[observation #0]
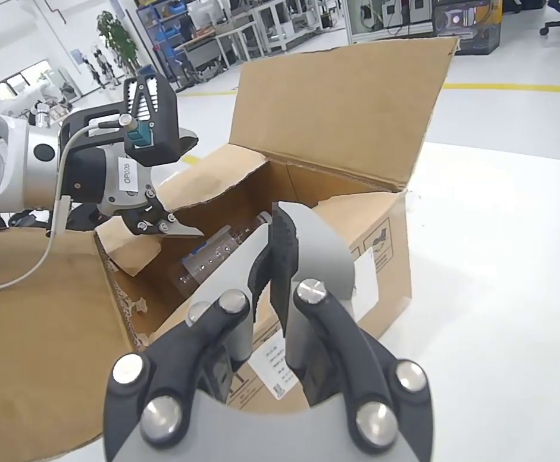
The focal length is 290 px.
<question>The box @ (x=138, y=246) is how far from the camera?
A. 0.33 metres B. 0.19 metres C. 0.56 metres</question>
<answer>A.</answer>
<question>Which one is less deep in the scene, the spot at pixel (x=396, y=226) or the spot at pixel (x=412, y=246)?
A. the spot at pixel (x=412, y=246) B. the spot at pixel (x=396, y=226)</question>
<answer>B.</answer>
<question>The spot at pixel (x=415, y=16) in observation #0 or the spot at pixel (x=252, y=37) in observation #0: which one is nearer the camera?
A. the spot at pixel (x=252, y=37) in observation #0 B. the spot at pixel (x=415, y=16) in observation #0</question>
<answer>B.</answer>
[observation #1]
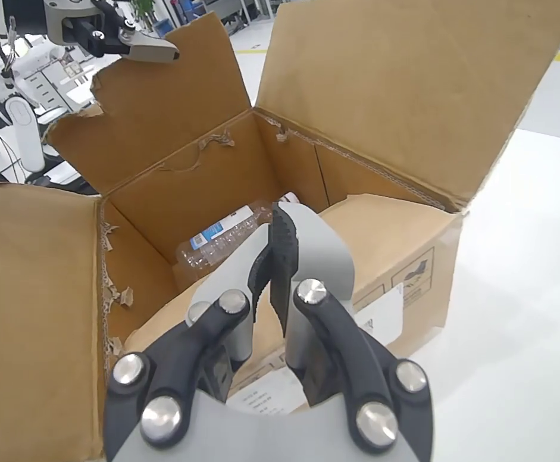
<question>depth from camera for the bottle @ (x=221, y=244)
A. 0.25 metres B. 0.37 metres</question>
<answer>B.</answer>
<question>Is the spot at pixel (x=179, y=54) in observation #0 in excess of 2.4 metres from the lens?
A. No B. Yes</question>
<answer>B.</answer>
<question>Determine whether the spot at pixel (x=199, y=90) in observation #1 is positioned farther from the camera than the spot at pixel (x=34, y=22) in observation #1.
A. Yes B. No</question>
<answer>A.</answer>
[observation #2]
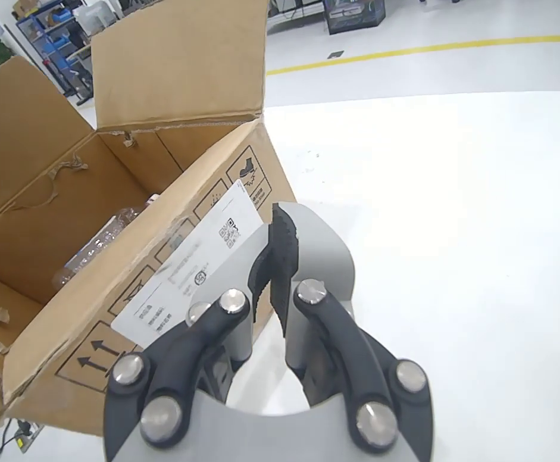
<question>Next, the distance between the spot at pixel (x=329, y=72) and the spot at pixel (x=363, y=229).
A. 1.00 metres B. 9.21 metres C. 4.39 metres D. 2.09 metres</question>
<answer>D.</answer>
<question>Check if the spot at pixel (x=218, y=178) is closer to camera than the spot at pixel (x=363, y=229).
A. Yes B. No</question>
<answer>A.</answer>
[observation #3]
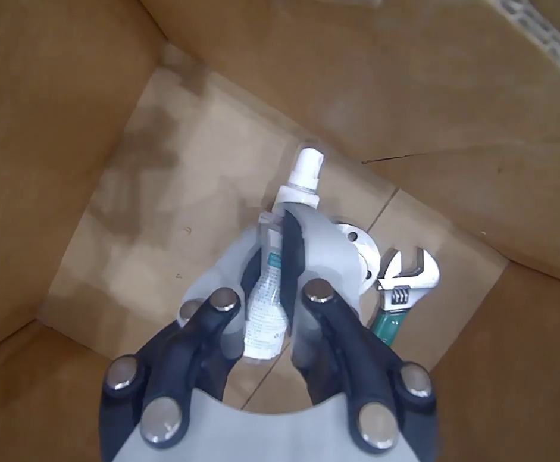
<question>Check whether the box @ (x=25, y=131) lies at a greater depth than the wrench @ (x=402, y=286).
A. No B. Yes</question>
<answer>A.</answer>
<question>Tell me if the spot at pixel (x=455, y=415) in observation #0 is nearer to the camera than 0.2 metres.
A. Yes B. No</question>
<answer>B.</answer>
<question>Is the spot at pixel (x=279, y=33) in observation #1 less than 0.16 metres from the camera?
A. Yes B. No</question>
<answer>B.</answer>
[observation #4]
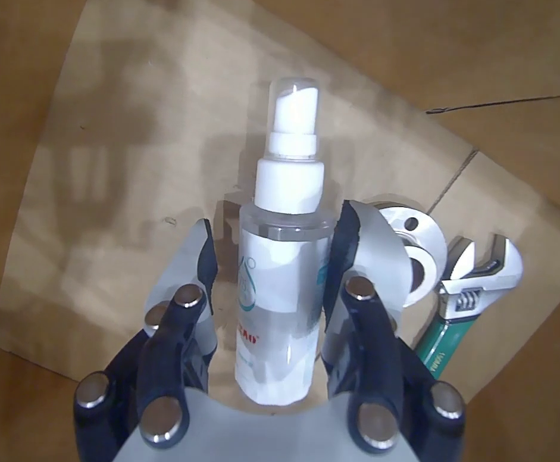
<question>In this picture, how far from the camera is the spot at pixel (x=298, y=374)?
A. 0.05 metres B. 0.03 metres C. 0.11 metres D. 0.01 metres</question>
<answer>C.</answer>
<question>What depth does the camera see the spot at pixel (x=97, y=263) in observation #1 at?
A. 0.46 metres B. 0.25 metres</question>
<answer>B.</answer>
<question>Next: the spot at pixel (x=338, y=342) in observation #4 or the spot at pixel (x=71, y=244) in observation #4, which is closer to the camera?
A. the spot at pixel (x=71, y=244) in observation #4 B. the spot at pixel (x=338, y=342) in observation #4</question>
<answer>B.</answer>
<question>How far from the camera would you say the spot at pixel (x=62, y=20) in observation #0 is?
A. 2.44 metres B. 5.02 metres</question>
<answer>B.</answer>
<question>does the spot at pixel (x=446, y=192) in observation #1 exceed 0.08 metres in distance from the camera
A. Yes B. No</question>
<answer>A.</answer>
